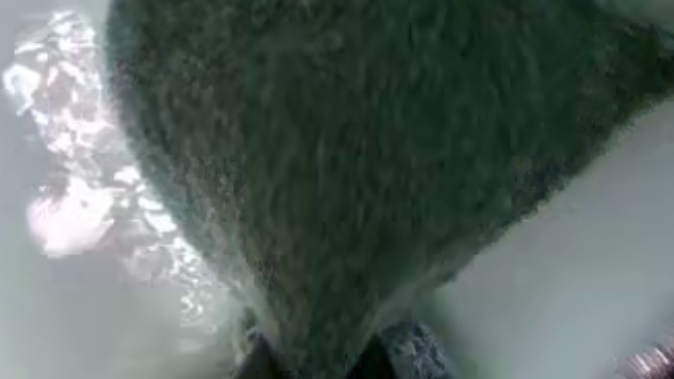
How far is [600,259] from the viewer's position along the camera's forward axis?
11.0cm

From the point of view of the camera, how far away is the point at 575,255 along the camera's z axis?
0.11 meters

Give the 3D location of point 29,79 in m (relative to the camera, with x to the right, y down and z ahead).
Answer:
(-0.044, -0.016, 0.094)

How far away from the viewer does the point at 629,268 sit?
0.365 feet

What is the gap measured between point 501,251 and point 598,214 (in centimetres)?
1.6

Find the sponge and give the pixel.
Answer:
(354, 112)

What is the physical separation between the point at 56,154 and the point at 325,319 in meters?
0.05

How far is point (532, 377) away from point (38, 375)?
90 mm

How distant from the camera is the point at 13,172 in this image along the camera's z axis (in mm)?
102

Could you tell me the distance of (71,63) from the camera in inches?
3.64

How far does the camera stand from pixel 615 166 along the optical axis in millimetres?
101

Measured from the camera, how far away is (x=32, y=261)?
0.364 feet

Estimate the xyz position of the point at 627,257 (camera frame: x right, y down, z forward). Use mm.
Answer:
(47, 11, 110)

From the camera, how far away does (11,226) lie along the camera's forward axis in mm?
107
